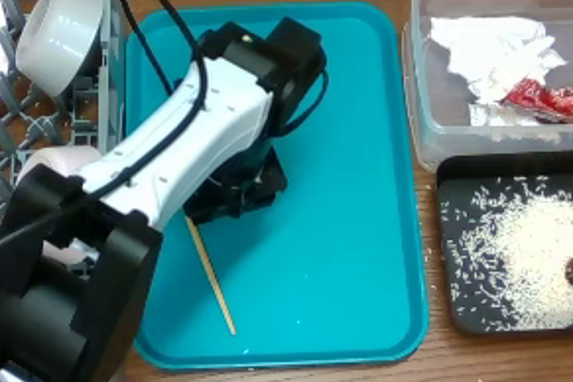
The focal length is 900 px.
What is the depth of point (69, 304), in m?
0.55
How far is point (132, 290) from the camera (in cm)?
51.4
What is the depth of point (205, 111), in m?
0.61
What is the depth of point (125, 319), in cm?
53.3
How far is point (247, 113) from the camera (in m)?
0.63
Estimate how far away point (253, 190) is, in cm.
82.8
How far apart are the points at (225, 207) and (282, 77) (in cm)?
19.9
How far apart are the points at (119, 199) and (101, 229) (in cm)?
2.4
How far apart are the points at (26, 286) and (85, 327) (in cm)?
4.9
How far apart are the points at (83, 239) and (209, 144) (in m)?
0.10
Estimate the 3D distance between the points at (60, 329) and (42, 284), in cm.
3.1
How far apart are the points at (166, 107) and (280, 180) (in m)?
0.25
